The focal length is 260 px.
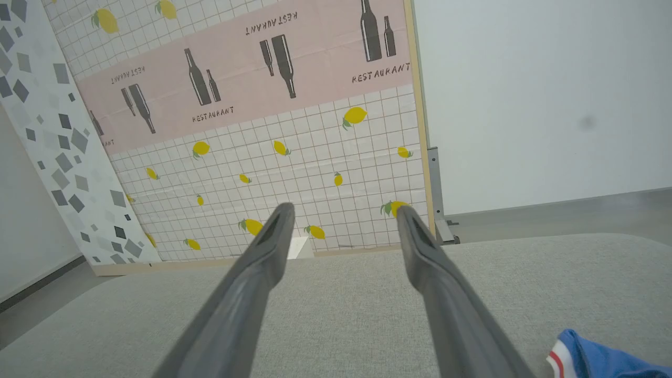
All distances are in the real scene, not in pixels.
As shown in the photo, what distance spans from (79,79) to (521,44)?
1.62 m

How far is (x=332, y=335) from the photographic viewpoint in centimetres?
28.9

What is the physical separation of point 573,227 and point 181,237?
156.9cm

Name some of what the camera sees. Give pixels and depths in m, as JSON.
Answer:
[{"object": "garment", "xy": [599, 359], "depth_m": 0.176}]

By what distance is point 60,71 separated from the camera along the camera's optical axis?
97.1 centimetres

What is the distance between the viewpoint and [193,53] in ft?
2.79

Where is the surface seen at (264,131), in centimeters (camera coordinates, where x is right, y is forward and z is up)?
(-24.8, 90.3, 19.4)

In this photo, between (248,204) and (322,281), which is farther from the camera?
(248,204)

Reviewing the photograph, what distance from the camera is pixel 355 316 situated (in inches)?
12.11

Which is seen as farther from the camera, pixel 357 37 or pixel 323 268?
pixel 357 37

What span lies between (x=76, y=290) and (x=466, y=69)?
7.001ft

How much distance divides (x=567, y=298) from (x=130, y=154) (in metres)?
1.37

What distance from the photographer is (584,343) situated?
0.19 metres

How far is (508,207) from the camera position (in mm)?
1014

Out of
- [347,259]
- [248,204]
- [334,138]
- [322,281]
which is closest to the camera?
[322,281]

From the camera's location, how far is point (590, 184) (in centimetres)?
92.6

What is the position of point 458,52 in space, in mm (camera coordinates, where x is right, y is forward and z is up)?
(415, 869, 458)

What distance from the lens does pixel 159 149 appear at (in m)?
1.01
